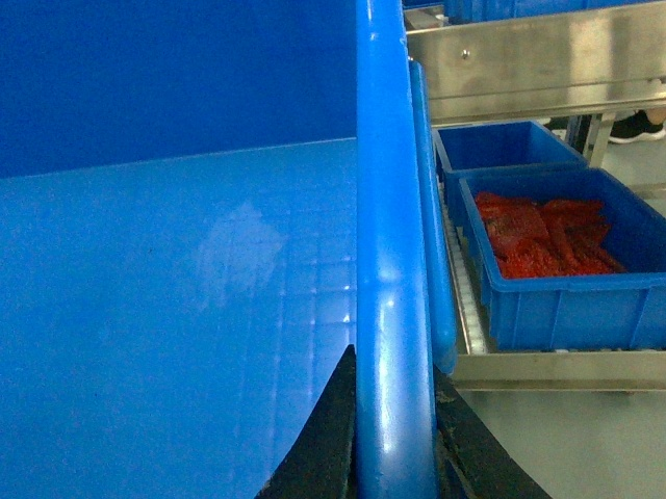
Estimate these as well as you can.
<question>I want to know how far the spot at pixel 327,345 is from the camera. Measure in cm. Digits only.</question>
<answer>24</answer>
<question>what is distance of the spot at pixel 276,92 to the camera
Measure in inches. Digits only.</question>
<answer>11</answer>
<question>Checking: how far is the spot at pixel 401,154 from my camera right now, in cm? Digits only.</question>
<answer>11</answer>
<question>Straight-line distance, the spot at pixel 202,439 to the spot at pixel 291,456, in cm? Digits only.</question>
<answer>19</answer>
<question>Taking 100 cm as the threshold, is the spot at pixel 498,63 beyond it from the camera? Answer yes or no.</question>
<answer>no</answer>
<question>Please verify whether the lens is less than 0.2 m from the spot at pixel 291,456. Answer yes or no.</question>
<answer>yes</answer>
